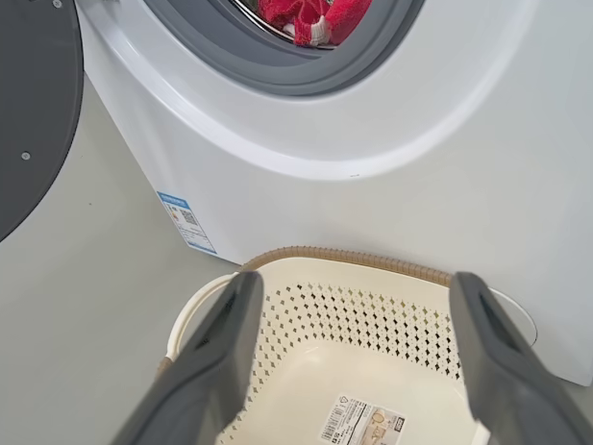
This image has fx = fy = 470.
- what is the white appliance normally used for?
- It's used for washing clothes.
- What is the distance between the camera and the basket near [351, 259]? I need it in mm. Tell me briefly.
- Somewhere near 480 millimetres.
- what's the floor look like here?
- Plain, smooth grey floor
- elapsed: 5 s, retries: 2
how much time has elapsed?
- 5 s
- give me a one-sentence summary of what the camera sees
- A gripper is over a cream plastic basket with a label inside, in front of an open white front-loading washing machine with red fabric in it.
